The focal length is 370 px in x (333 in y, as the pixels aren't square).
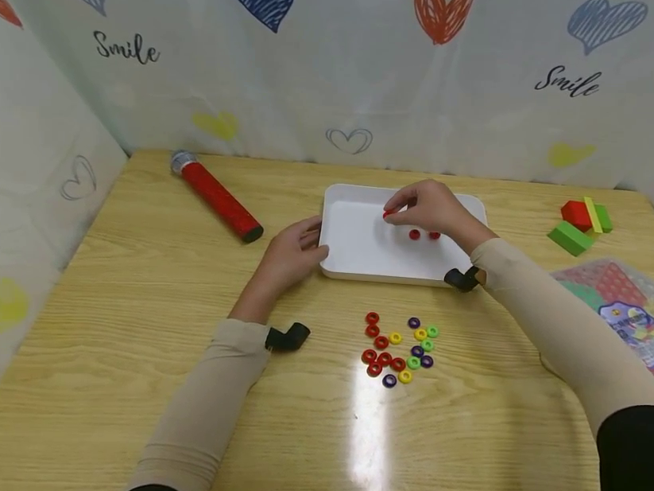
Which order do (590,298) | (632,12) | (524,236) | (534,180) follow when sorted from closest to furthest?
(632,12)
(590,298)
(524,236)
(534,180)

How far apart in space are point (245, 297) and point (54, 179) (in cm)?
32.2

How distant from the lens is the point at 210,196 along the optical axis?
613 millimetres

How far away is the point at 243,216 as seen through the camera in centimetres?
58.9

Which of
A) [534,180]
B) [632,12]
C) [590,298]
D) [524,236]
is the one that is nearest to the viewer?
[632,12]

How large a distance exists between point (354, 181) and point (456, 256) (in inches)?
9.56

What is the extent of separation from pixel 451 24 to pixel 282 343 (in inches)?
18.93

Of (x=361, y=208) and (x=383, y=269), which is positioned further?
(x=361, y=208)

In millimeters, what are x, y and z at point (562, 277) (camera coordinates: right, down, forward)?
(379, 57, 574)

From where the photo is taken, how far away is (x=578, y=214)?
631 millimetres

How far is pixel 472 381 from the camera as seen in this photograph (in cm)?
48.5

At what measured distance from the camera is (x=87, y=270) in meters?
0.56

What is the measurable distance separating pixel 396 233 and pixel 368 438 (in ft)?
1.11

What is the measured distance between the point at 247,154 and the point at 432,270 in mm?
417

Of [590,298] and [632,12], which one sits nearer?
[632,12]

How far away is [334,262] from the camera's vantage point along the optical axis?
1.889 ft

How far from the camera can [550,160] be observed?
2.146 feet

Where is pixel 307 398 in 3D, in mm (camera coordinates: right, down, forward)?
(-24, 211, 466)

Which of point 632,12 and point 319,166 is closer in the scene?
point 632,12

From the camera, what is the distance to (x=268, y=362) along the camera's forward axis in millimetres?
486

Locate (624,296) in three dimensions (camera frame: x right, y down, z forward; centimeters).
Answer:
(46.3, 8.8, 55.0)

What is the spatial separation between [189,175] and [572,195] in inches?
28.19

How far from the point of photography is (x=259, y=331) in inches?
17.62
